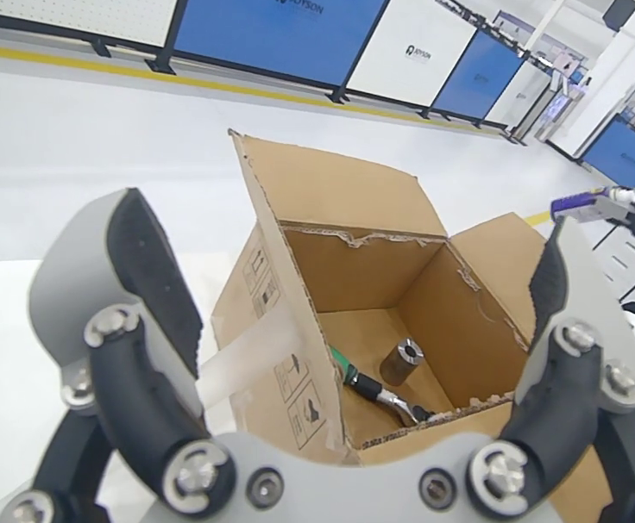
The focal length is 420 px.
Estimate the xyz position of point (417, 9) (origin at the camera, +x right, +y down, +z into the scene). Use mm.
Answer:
(772, -1969, 2919)

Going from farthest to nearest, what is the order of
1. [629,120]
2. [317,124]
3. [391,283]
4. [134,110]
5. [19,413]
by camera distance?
1. [629,120]
2. [317,124]
3. [134,110]
4. [391,283]
5. [19,413]

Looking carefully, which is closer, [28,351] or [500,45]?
[28,351]

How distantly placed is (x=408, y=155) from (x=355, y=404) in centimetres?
282.3

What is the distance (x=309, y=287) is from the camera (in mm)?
568

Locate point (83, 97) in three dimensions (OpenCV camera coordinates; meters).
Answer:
(-1.032, -0.714, 1.773)

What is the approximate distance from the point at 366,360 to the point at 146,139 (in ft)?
5.16

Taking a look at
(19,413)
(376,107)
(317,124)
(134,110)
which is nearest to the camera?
(19,413)

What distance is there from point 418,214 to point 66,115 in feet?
5.42

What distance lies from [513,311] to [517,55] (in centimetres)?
480.9

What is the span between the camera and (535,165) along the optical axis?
4.88m

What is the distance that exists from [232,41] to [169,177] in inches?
49.00

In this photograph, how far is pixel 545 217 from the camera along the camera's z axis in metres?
3.52

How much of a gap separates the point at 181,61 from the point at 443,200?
190.8 centimetres

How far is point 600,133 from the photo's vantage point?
5745mm

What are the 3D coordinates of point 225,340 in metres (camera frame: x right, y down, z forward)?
(-0.101, 0.087, 0.485)

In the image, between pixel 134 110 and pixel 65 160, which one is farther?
pixel 134 110

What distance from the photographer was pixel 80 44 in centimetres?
207.6

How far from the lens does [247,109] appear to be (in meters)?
2.42

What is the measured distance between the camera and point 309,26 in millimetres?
2570

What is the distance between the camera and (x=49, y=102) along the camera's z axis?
165.2 cm

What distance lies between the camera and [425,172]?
9.868ft

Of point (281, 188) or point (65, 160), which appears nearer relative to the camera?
point (281, 188)
